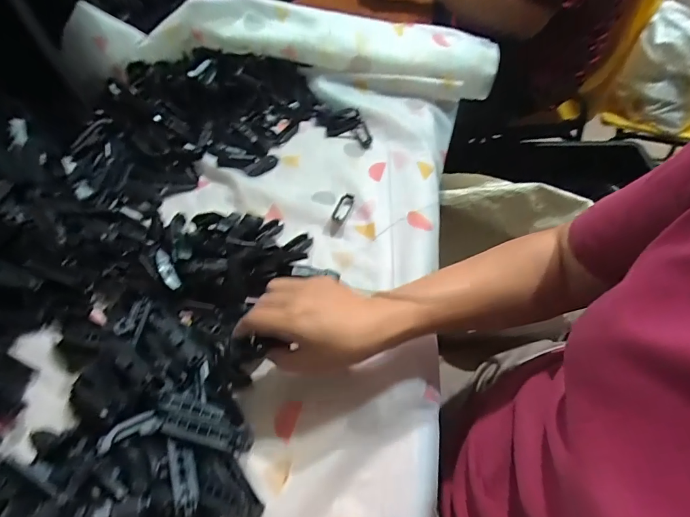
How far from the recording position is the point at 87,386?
0.36 meters

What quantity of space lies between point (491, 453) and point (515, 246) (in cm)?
18.9

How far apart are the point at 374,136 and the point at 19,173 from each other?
1.505 ft

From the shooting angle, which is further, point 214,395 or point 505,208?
point 505,208

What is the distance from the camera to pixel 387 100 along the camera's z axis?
0.62 m

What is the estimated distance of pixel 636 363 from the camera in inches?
8.09

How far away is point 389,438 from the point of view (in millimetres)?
351

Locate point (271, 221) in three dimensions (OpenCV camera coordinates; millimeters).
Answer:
(-91, -46, 491)

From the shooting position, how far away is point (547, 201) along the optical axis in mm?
603

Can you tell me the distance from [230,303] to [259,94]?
0.37 meters

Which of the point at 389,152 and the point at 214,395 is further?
the point at 389,152

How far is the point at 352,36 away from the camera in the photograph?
27.17 inches

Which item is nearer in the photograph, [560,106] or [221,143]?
[221,143]

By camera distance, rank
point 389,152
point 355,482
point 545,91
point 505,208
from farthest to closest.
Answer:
point 545,91 > point 505,208 > point 389,152 > point 355,482

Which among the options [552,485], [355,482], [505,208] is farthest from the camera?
[505,208]

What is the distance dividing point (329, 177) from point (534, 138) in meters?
0.68

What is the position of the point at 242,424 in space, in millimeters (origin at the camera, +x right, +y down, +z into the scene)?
(-95, 155, 368)

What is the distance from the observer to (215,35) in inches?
25.03

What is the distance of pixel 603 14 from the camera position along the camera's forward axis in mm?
762

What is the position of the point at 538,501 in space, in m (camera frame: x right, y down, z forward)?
(0.129, 0.162, 0.264)

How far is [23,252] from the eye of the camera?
0.45 m

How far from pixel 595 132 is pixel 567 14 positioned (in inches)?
15.21

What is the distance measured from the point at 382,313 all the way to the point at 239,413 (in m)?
0.17
